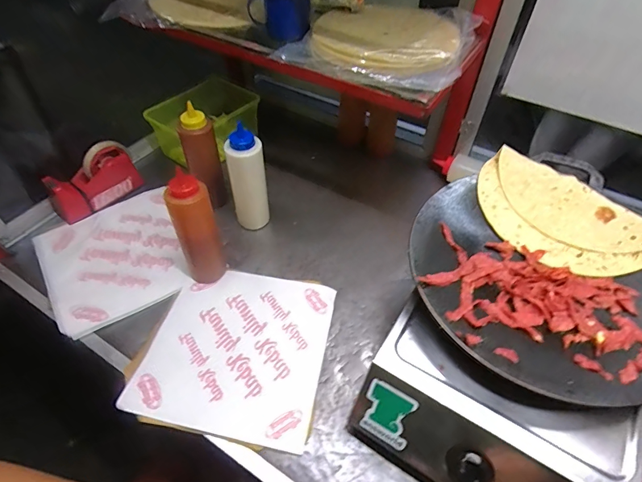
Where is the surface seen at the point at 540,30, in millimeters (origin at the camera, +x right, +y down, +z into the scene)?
(353, -338, 632)

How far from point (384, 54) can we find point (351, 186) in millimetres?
440

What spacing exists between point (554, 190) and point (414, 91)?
0.807ft

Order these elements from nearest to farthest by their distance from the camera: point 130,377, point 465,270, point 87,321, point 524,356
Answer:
point 524,356, point 465,270, point 130,377, point 87,321

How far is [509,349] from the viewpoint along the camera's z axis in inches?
16.57

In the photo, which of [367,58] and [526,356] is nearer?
[526,356]

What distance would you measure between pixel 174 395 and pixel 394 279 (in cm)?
37.4

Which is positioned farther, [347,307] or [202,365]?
[347,307]

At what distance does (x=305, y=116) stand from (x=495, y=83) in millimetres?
454

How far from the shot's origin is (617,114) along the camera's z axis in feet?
2.156

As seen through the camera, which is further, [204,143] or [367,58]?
[204,143]

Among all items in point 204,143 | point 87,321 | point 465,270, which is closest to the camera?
point 465,270

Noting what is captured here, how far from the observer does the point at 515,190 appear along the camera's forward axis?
57.2 centimetres

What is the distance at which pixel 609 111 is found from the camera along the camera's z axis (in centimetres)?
66.2

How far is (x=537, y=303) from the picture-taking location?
0.464 meters

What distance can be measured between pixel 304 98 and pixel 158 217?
47.8cm

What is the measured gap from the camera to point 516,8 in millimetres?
620

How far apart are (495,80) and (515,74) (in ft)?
0.105

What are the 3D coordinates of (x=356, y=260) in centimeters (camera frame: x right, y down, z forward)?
(6.3, 3.5, 70.1)

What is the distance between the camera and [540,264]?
1.647ft

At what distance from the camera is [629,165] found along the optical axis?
1.512 metres

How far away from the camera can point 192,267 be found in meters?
0.646

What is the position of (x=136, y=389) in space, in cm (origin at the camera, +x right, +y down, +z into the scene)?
(-24.9, 20.0, 52.8)
